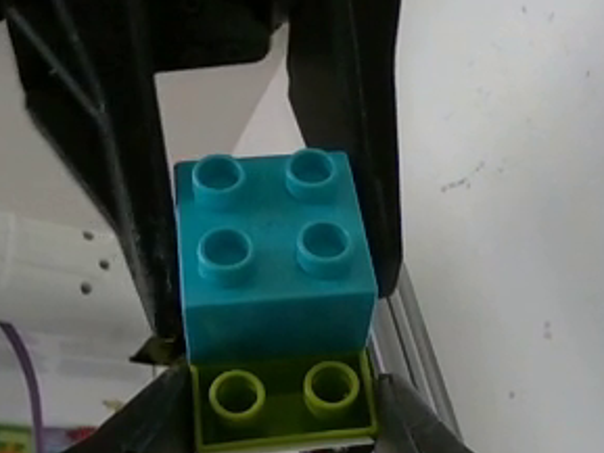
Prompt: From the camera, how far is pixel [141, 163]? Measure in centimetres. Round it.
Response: In camera coordinates, pixel [141, 163] has a depth of 14 centimetres.

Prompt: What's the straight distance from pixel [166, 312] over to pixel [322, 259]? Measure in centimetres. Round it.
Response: The distance from pixel [166, 312] to pixel [322, 259] is 4 centimetres.

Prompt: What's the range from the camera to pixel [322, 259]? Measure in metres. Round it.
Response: Pixel [322, 259] has a depth from the camera of 0.13 metres.

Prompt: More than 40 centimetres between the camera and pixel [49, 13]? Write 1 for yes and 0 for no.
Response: 0

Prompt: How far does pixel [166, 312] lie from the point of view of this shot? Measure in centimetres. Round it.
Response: In this image, the depth of pixel [166, 312] is roughly 15 centimetres.

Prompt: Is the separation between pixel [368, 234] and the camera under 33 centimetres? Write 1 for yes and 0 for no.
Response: 1

